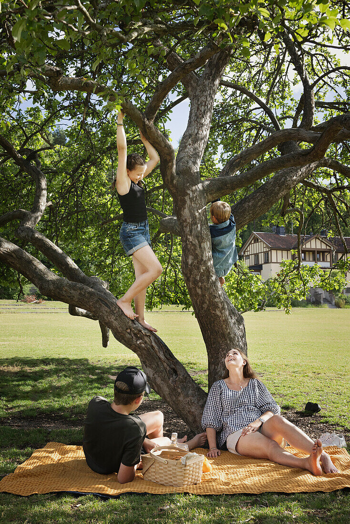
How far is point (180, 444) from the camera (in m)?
4.379
